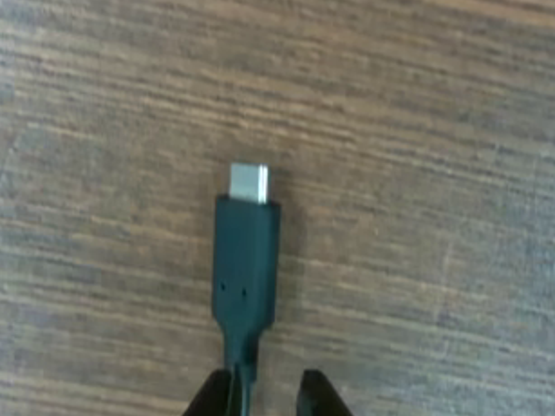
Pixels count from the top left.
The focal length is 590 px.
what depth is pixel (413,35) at 4.1 inches
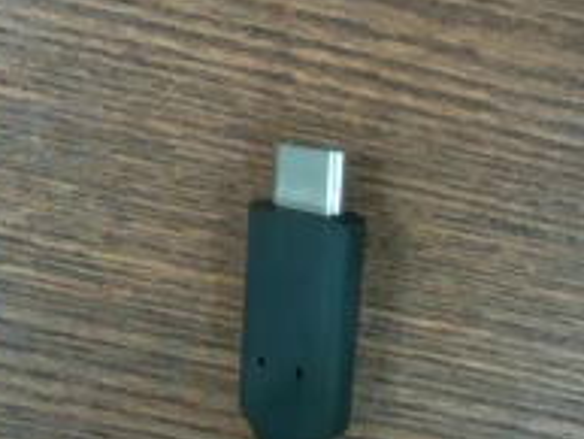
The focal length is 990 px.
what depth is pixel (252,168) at 4.0 inches
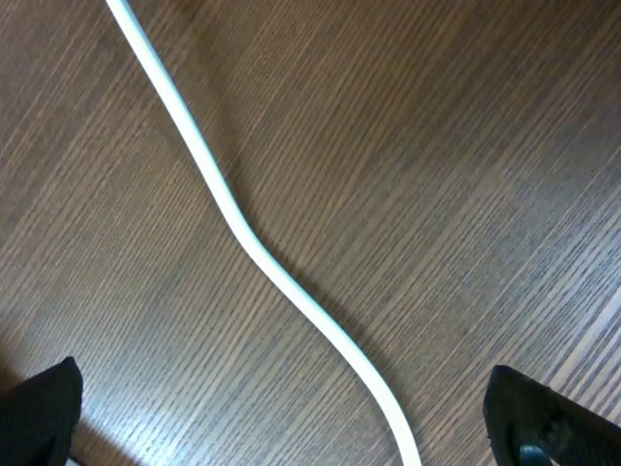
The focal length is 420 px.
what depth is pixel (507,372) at 3.6 inches
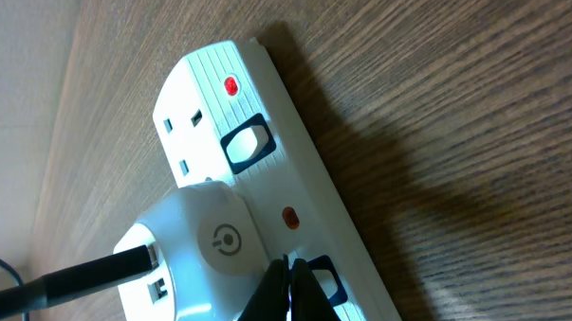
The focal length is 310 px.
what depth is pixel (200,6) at 6.4 inches
